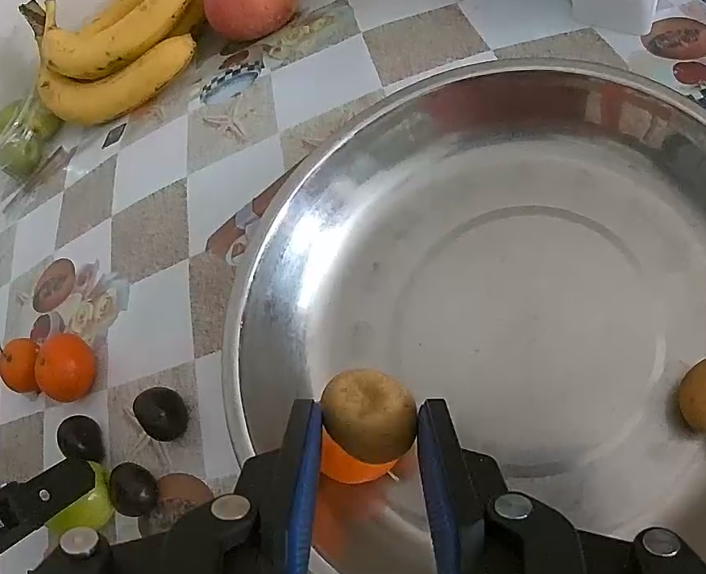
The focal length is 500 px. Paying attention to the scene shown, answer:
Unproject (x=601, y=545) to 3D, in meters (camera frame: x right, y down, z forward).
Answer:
(0.041, 0.043, 0.067)

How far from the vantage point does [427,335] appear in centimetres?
20.4

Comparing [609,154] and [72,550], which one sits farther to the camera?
[609,154]

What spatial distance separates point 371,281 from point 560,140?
11.1cm

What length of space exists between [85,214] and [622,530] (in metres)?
0.380

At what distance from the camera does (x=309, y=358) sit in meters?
0.213

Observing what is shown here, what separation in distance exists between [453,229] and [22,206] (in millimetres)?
391

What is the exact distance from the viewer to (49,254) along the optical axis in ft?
1.098

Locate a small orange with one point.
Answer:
(355, 465)

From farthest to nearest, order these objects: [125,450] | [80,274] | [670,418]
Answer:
[80,274]
[125,450]
[670,418]

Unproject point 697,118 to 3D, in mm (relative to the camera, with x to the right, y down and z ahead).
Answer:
(143, -71, 161)

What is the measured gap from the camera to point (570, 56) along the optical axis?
23.6 centimetres

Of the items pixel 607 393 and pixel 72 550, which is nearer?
pixel 72 550

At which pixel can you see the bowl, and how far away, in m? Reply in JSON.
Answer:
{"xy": [528, 121], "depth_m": 0.213}

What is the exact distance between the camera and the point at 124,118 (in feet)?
1.227

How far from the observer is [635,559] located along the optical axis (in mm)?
60

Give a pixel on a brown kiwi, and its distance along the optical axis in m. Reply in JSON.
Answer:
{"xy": [371, 413], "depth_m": 0.119}

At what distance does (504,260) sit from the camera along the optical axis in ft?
0.673

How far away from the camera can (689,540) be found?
0.397ft

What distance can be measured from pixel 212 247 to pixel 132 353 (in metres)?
0.077

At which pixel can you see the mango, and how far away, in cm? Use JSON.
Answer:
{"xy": [89, 504], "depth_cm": 20.5}
